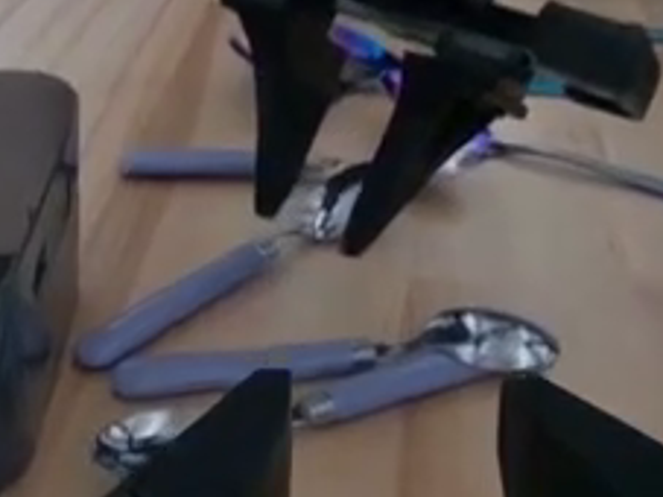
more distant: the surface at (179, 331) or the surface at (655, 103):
The surface at (655, 103).
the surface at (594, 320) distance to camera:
37.9 centimetres.
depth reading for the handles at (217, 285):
37.7 centimetres.
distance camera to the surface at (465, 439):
32.5 centimetres.
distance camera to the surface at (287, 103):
33.5 centimetres.
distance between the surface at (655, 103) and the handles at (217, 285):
28.7 centimetres.
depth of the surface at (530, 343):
35.7 centimetres.
